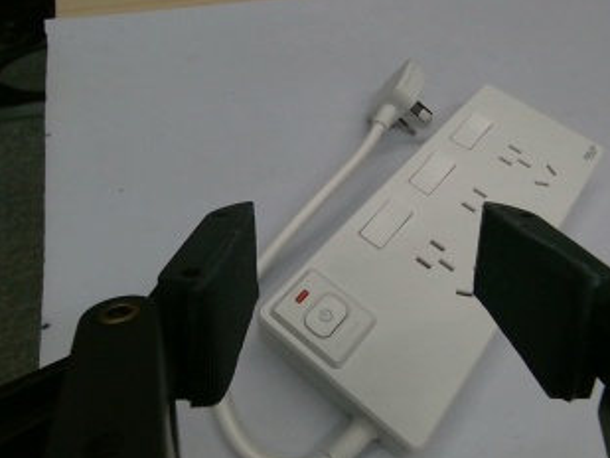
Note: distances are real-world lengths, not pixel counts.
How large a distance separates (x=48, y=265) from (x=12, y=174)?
108.0cm

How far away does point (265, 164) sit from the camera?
0.862 ft

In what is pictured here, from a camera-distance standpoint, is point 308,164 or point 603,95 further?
point 603,95

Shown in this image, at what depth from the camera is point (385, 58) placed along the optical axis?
1.058 ft

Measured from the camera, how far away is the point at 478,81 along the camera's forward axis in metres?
0.311

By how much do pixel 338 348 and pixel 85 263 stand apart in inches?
5.40

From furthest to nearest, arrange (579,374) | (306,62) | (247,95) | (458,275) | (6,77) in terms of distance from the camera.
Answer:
(6,77) > (306,62) > (247,95) > (458,275) > (579,374)

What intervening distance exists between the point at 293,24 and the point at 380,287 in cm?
24.4

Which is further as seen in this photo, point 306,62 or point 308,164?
point 306,62

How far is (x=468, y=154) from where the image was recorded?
0.237 meters

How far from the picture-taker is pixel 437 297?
19.1 centimetres

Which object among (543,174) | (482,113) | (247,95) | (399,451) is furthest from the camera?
(247,95)

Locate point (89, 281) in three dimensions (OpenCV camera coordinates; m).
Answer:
(-0.106, 0.026, 0.219)

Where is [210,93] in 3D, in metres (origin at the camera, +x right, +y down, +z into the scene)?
(-0.063, -0.091, 0.294)

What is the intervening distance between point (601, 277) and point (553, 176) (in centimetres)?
18.9

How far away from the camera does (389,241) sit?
0.676ft

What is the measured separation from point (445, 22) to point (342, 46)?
9.7 cm

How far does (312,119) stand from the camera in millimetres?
285

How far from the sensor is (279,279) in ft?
0.734

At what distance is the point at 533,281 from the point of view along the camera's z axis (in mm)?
83

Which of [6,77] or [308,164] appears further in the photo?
[6,77]

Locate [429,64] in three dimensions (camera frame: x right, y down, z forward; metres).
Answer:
(0.095, -0.126, 0.321)

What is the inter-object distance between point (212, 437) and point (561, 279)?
0.515ft
